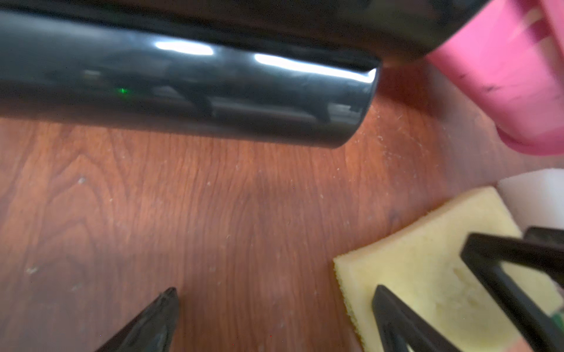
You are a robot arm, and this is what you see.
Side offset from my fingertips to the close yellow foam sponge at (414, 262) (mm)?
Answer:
73 mm right
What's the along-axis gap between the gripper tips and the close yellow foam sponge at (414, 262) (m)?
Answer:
approx. 0.014 m
